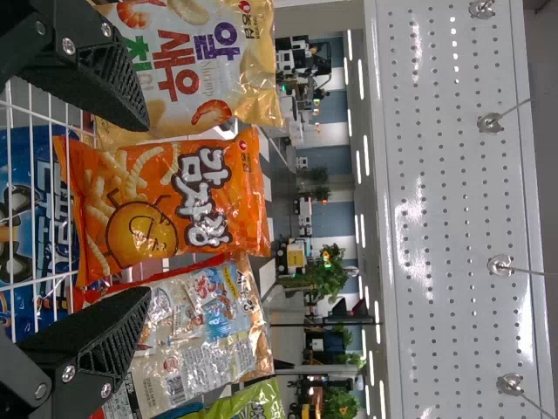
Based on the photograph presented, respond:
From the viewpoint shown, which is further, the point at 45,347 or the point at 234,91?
the point at 234,91

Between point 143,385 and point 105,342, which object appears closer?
point 105,342

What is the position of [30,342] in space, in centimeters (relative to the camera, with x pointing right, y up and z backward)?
(-8.4, -4.5, -11.3)

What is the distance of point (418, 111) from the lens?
0.433 meters

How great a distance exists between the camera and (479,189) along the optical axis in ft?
1.389

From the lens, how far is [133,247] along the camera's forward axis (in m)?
0.383

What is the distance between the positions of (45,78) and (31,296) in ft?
1.267

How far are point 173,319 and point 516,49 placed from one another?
53.2 cm

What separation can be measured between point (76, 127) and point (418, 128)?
0.432 m

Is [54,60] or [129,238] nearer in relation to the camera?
[54,60]

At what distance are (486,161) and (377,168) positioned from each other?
135 millimetres

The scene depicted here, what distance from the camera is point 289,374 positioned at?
4.638 m

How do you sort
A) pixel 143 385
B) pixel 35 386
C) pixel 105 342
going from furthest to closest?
pixel 143 385, pixel 105 342, pixel 35 386

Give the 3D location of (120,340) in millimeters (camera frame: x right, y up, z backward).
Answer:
(-62, -52, -131)

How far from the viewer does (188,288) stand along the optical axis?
1.358 feet

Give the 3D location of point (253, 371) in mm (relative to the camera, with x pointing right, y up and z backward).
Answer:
(-37, -204, -426)

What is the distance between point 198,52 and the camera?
0.409 metres

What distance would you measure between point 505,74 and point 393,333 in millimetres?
352

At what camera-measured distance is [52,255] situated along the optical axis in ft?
1.364

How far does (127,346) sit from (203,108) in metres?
0.339

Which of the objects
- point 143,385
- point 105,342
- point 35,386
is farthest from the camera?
point 143,385

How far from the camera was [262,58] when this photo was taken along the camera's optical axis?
0.431m

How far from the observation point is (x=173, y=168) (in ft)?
1.310
